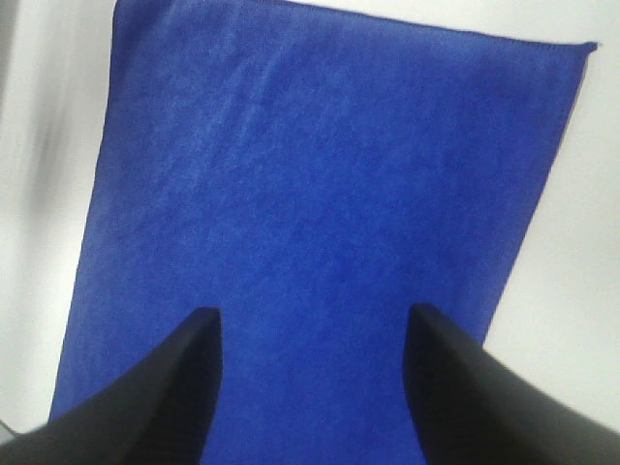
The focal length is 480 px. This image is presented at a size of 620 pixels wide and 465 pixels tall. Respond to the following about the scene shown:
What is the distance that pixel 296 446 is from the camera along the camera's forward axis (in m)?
0.348

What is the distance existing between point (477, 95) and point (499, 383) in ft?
0.741

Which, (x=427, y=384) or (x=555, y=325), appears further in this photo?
(x=555, y=325)

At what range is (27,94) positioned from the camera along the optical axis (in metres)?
0.448

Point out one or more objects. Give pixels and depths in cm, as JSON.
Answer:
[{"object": "towel", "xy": [321, 193], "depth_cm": 32.6}]

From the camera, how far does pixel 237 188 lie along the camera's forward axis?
356mm

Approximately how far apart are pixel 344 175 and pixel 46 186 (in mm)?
296

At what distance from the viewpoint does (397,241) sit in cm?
30.4

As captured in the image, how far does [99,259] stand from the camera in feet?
1.398

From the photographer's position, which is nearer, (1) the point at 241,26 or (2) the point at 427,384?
(2) the point at 427,384

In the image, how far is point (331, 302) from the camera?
32.8cm

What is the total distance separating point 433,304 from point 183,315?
0.199 m

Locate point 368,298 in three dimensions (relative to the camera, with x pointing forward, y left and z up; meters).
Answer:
(0.316, -0.038, -0.054)

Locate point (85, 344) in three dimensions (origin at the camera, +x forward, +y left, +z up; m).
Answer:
(0.441, 0.202, -0.116)

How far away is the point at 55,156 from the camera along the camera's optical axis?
43.9cm

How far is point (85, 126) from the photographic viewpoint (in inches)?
16.50

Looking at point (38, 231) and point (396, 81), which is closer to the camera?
point (396, 81)

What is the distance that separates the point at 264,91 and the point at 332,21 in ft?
0.214
